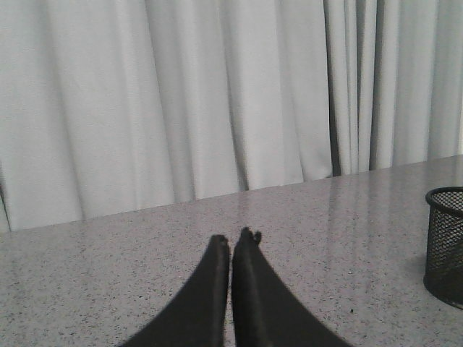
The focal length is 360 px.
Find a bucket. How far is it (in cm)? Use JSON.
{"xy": [446, 242], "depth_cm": 34.4}
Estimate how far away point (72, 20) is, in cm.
56.5
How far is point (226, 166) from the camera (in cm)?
69.3
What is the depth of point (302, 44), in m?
0.748
